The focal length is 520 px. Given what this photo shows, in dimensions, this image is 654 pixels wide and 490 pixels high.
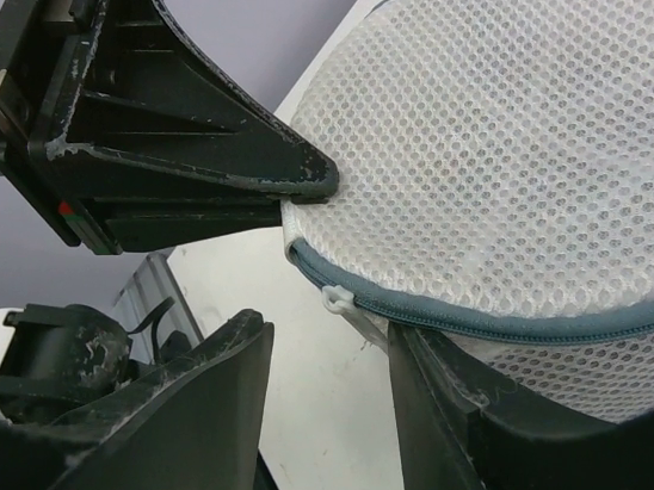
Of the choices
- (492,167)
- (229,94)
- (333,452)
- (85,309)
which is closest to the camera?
(492,167)

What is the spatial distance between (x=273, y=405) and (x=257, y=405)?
27.9cm

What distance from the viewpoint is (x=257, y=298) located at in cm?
46.7

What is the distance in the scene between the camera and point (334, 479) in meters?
0.309

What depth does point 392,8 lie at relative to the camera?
19.4 centimetres

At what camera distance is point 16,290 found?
2.146ft

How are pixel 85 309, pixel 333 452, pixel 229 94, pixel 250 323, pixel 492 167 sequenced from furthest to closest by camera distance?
pixel 85 309
pixel 333 452
pixel 229 94
pixel 492 167
pixel 250 323

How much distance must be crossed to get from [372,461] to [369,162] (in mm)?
200

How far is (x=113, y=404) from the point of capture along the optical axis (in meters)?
0.080

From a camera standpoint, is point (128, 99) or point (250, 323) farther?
point (128, 99)

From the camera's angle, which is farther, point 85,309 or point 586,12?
point 85,309

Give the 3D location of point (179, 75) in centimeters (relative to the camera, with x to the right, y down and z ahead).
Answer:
(-5.0, -5.7, 17.8)

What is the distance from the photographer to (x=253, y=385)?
0.109 metres

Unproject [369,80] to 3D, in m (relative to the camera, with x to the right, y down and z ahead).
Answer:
(0.015, -0.057, 0.181)

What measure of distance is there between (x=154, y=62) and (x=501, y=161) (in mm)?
121

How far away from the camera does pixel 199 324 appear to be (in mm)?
516

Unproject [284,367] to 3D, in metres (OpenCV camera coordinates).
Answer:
(-0.032, 0.093, 0.392)

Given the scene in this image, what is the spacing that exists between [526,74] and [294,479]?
279 mm

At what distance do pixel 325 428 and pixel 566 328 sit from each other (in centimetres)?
24.5

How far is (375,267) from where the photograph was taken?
0.141 m

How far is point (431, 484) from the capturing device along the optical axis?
3.02 inches

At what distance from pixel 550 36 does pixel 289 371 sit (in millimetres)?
292

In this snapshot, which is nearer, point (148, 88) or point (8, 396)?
point (148, 88)
